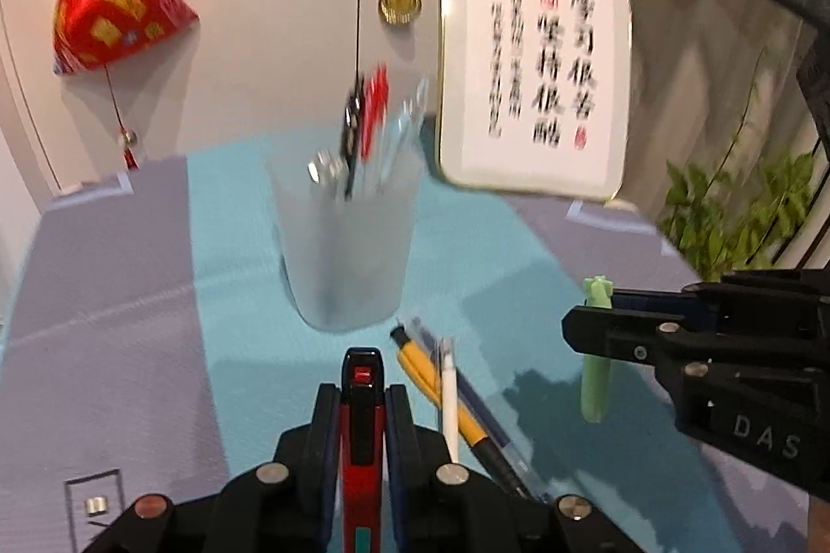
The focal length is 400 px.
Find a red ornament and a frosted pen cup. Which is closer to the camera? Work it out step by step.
Red ornament: pixel (117, 6), depth: about 26.8 cm
Frosted pen cup: pixel (344, 252), depth: about 18.3 cm
Depths: 18.3 < 26.8
Answer: frosted pen cup
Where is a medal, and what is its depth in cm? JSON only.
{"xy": [398, 2], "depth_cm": 46.2}
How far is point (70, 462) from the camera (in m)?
0.164
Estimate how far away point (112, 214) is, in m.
0.301
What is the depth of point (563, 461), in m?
0.181
